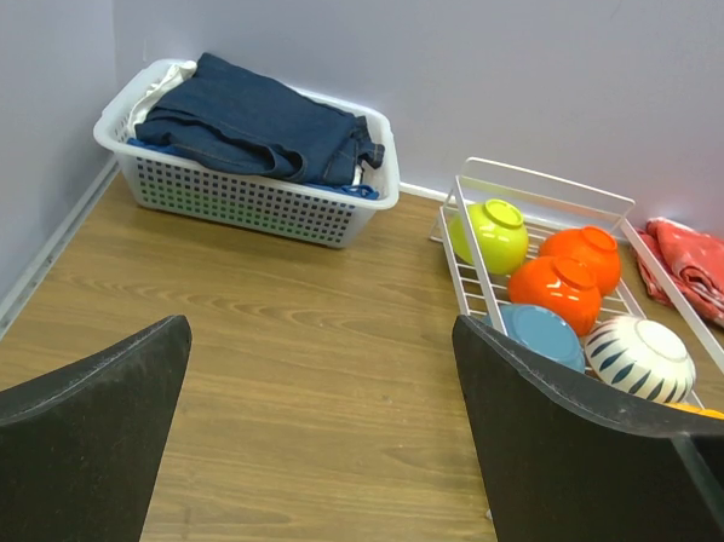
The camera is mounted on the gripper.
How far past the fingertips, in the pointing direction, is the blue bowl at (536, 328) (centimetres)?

around 17.6 cm

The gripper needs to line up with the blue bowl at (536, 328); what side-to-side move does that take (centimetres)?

right by 20.4 cm

